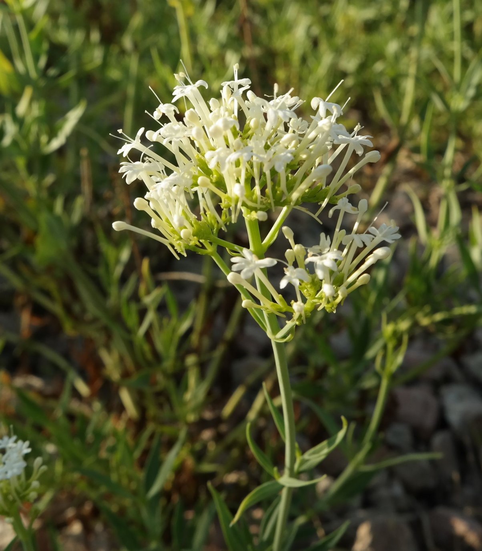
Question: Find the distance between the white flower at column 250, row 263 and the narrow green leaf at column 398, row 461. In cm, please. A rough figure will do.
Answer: 11

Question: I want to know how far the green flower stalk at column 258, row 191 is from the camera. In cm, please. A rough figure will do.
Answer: 20

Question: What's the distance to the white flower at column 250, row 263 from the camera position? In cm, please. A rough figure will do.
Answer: 19

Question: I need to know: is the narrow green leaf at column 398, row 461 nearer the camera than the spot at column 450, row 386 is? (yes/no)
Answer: Yes

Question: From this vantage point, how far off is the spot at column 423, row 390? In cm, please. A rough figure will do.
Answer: 40

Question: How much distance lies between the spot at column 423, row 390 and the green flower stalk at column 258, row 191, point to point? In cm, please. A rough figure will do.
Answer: 22

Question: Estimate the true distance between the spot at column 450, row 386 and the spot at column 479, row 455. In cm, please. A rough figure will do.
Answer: 4

